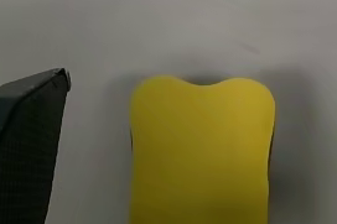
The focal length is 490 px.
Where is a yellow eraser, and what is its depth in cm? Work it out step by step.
Position in the image: (200, 197)
Endpoints: (129, 206), (267, 209)
Apparent size = √((267 - 129)² + (209 - 206)²) = 138 px
Actual size ≈ 3.0 cm
Depth = focal length × actual size / apparent size = 490 × 3.0 / 138 = 10.7 cm
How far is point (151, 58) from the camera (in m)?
0.14
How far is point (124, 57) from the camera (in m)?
0.14
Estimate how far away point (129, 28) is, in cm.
14.1
